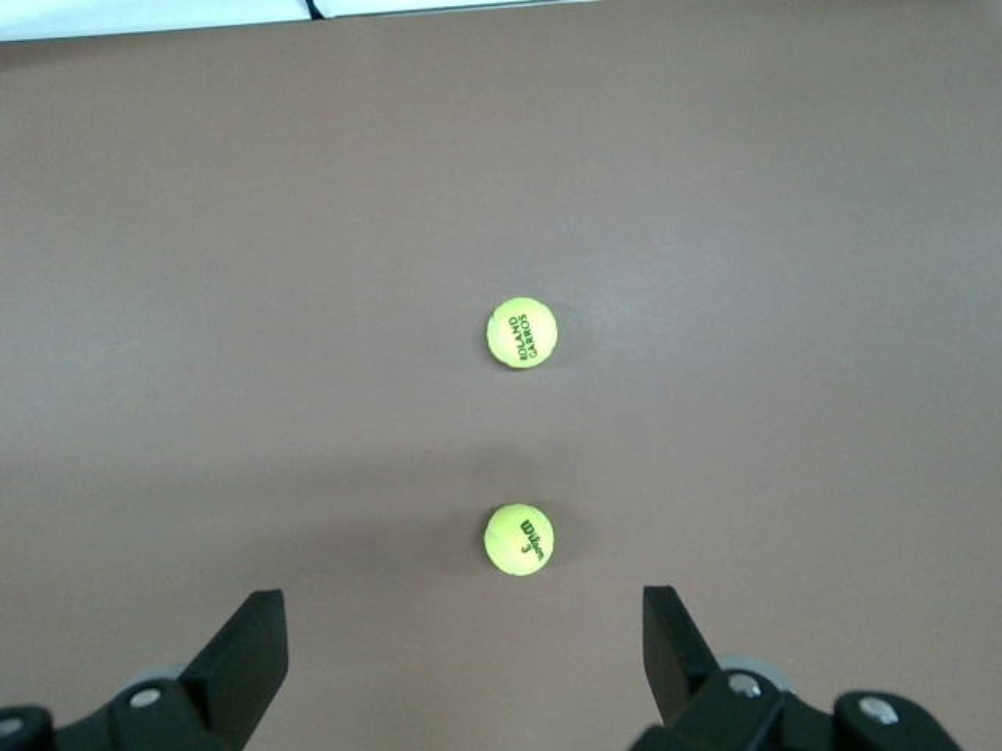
Q1. How far away from the viewer does the fuzzy yellow-green tennis ball @ (520, 531) sit?
A1. ~570 mm

Q2. Set the gripper width for the fuzzy yellow-green tennis ball @ (520, 531): how wide is it?
A2. ~66 mm

